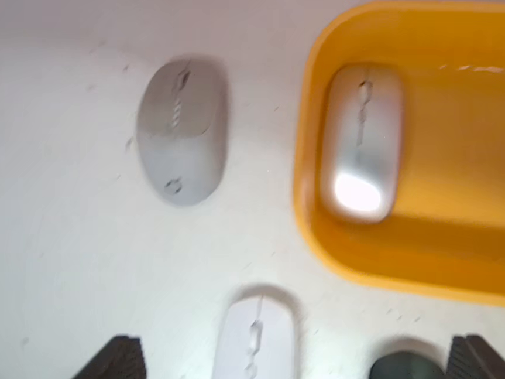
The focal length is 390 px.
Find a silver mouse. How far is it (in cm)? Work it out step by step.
Position in the image: (360, 166)
Opposite edges: (354, 220), (370, 64)
Span in pixels = √((370 - 354)² + (220 - 64)²) = 157 px
Real span ≈ 11.0 cm
Depth = focal length · real span / span in pixels = 390 · 11.0 / 157 = 27.3 cm
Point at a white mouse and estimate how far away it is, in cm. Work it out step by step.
Position in the image: (254, 357)
Opposite edges: (213, 373), (295, 376)
Span in pixels = √((295 - 213)² + (376 - 373)²) = 82 px
Real span ≈ 5.8 cm
Depth = focal length · real span / span in pixels = 390 · 5.8 / 82 = 27.6 cm
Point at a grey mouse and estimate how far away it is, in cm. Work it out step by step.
Position in the image: (180, 119)
Opposite edges: (136, 132), (226, 132)
Span in pixels = 226 - 136 = 90 px
Real span ≈ 6.6 cm
Depth = focal length · real span / span in pixels = 390 · 6.6 / 90 = 28.6 cm
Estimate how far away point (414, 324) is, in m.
0.282
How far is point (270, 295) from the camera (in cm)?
29.8
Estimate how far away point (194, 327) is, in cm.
29.9
